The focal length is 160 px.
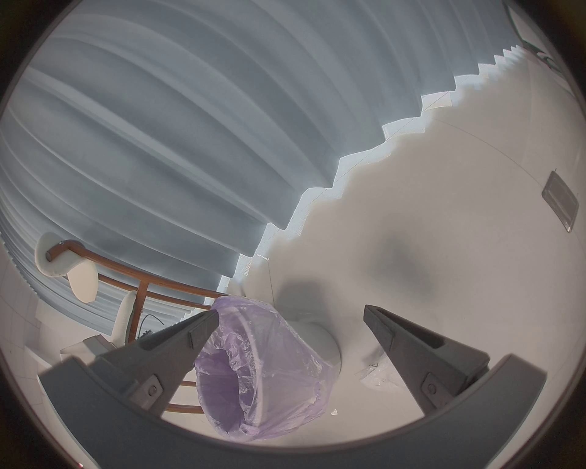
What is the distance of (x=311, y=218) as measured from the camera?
0.53m

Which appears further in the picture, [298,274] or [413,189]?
[298,274]

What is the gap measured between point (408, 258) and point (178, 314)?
1.38 metres

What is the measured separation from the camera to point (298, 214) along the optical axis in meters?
0.58

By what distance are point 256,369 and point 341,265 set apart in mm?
313

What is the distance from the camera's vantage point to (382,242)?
338 mm

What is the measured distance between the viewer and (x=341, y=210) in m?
0.46

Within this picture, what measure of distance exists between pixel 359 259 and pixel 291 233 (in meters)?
0.27

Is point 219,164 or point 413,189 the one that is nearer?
point 413,189

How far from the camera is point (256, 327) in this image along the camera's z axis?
16.9cm

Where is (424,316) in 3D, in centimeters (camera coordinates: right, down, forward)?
(24.4, 15.1, 21.8)

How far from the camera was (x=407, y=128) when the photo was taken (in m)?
0.36

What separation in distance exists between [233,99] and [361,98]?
1.030 feet

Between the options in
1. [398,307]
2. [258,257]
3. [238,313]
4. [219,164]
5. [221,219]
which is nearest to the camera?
[238,313]

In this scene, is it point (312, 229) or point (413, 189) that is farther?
point (312, 229)

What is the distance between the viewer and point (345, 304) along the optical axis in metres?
0.34

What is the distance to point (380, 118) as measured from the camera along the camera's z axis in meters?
0.41

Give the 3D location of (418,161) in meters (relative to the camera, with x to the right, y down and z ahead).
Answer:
(0.328, -0.189, 0.321)

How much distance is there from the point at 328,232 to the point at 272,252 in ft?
0.81

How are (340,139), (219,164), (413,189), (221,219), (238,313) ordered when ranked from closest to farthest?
(238,313) < (413,189) < (219,164) < (340,139) < (221,219)

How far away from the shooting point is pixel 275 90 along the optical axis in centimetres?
30.5

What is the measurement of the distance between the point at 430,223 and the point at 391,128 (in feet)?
1.18

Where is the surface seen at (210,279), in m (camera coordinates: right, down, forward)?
(-0.408, 0.223, 0.717)
